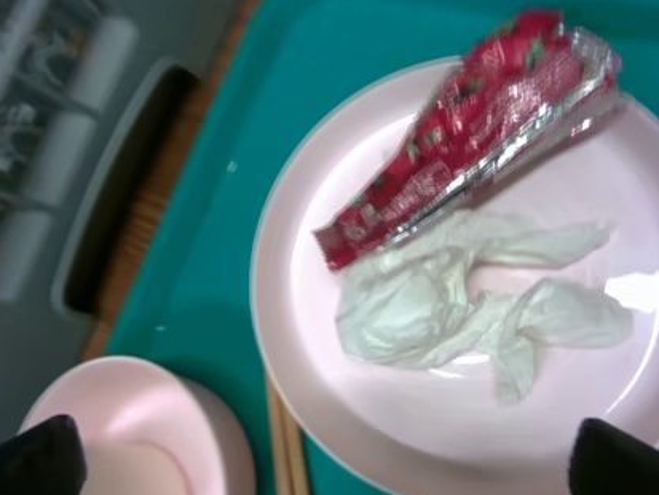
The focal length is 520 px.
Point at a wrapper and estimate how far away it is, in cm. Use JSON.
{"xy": [528, 91], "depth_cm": 19.3}
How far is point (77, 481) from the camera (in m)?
0.093
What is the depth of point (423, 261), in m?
0.234
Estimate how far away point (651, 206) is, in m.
0.199
